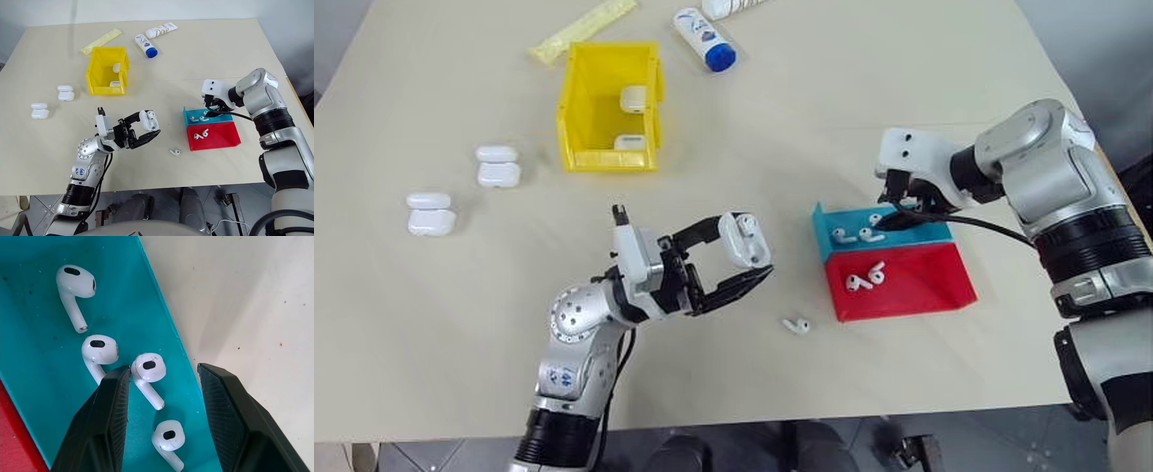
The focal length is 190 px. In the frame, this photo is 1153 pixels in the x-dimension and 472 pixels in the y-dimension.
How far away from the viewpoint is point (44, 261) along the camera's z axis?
0.334 feet

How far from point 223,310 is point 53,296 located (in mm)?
97

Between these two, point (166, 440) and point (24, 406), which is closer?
point (24, 406)

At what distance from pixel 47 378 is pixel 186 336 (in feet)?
0.266

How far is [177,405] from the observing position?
0.389 feet

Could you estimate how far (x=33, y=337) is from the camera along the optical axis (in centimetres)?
10.5

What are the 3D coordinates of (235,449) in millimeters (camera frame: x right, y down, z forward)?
(26, 31, 63)

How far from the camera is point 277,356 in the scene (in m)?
0.123

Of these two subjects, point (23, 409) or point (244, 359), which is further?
point (244, 359)

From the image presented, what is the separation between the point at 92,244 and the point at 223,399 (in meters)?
0.101

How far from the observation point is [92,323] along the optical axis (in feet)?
0.356

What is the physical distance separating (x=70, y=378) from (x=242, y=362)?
0.339ft

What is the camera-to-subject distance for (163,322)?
11.3cm

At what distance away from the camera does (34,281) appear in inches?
4.05

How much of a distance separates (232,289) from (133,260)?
6.0 centimetres

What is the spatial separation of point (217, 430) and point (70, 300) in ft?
0.304

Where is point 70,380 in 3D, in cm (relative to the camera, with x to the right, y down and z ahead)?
(-4.7, 1.5, 10.9)

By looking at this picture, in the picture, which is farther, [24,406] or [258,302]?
[258,302]

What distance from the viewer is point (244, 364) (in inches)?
4.78

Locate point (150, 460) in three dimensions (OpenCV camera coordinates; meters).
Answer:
(-0.002, 0.066, 0.121)

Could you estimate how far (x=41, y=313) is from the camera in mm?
105
